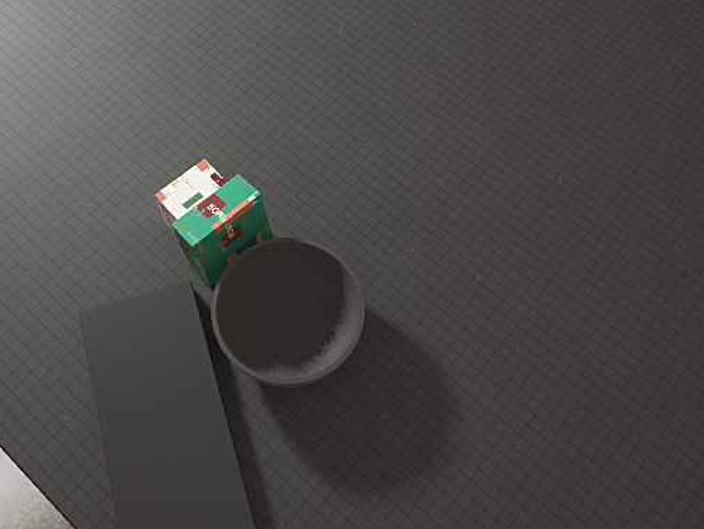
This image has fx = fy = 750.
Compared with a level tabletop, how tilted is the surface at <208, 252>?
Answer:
80 degrees.
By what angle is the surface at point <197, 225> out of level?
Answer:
10 degrees.
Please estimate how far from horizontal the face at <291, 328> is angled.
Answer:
0 degrees.
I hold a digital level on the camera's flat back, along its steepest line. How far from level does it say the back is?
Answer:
23 degrees.
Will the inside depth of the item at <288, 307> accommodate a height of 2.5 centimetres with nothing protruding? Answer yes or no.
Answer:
Yes.
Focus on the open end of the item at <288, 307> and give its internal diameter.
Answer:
12.7 centimetres.
